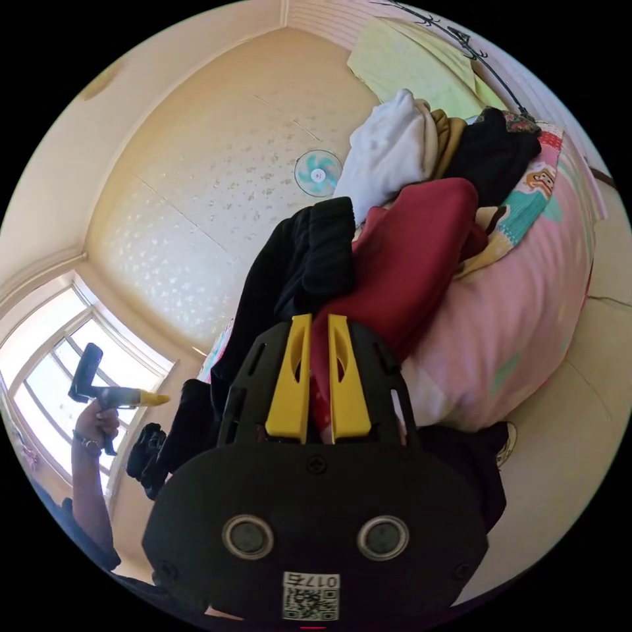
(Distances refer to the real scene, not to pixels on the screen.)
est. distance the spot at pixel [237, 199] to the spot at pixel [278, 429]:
6.1 feet
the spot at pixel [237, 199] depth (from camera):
4.4 feet
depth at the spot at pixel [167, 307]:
5.7 feet
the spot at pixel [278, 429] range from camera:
0.2 feet
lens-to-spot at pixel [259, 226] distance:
5.0 feet
